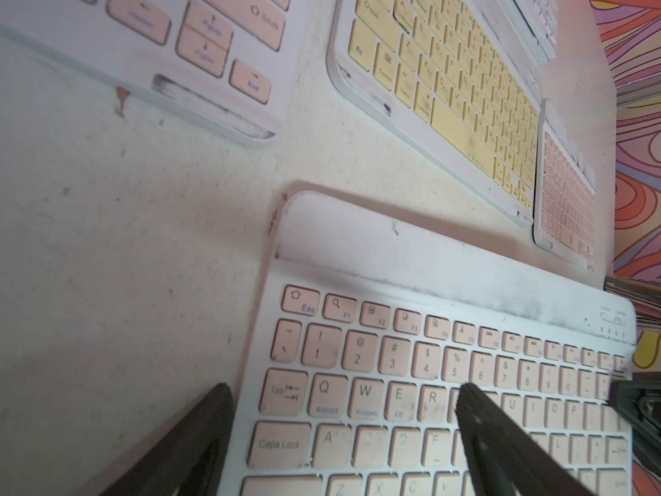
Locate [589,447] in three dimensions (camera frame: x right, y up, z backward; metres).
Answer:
(0.157, -0.112, -0.161)

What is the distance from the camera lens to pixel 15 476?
2.77 inches

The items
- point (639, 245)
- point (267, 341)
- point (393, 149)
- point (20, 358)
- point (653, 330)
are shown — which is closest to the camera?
point (20, 358)

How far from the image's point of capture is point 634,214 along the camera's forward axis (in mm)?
565

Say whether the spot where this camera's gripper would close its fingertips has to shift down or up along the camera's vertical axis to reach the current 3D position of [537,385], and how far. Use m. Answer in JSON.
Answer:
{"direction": "down", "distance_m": 0.021}

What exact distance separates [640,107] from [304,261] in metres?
0.916

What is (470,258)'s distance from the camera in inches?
5.32

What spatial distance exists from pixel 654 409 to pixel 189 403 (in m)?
0.260

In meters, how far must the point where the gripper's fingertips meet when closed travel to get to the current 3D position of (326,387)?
0.011

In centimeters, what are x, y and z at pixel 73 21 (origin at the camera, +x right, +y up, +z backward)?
(-6.6, 5.5, -7.4)

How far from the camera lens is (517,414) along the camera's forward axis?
0.461 ft

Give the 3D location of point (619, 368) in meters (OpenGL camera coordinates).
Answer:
(0.195, -0.076, -0.179)

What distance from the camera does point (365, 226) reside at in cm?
11.7

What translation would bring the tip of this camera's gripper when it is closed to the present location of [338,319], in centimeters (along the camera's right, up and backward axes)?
(-0.1, 2.3, -1.4)

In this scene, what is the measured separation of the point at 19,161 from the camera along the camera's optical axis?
7.0 centimetres

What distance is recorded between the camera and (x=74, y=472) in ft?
0.248

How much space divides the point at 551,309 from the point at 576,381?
0.046m

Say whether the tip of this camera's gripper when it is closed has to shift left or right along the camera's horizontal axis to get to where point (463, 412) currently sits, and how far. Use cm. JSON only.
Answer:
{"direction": "right", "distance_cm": 4.0}

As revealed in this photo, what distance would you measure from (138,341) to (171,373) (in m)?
0.013

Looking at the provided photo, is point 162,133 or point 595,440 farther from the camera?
point 595,440

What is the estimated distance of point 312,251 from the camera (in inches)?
4.25

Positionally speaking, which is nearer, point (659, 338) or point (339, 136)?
point (339, 136)

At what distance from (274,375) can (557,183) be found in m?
0.365

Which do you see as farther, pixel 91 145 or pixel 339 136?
pixel 339 136

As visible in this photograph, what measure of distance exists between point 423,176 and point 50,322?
6.60 inches

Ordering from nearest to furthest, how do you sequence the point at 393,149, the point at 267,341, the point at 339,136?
1. the point at 267,341
2. the point at 339,136
3. the point at 393,149

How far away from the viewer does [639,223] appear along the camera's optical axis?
55.7cm
